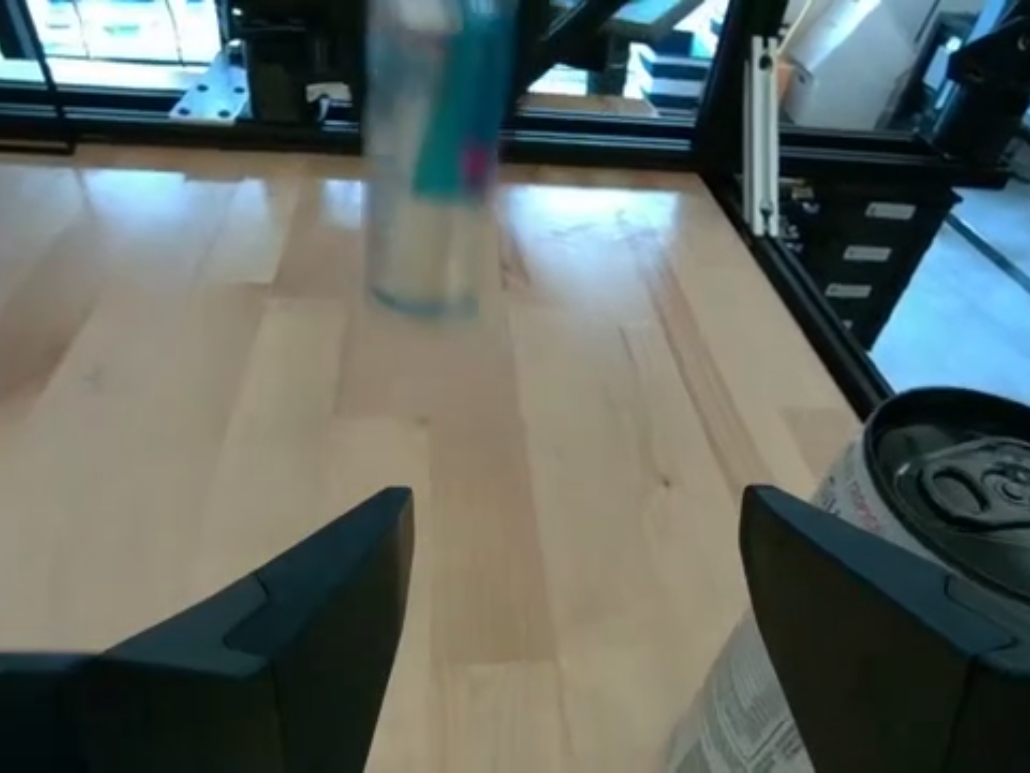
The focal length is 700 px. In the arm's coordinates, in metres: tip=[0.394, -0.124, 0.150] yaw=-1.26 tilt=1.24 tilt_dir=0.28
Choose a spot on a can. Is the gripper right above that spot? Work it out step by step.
Can: pixel (966, 479)
Going straight down, the gripper lands: below the image
Offset right in the image ≈ 0.076 m
Offset up in the image ≈ 0.017 m
Image right, in the arm's axes = (cos(yaw), sin(yaw)) = (cos(-1.26), sin(-1.26)) = (0.306, -0.952)
Image up, in the arm's axes = (-sin(yaw), cos(yaw)) = (0.952, 0.306)
Move = offset right × image right + offset up × image up = 0.076 × (0.306, -0.952) + 0.017 × (0.952, 0.306) = (0.039, -0.067) m
Target = tip + move = (0.394, -0.124) + (0.039, -0.067) = (0.433, -0.191) m
Length of the move = √(0.039² + (-0.067)²) = 0.078 m
Lined up (within 0.02 m)? 0.078 ≥ 0.02, so no
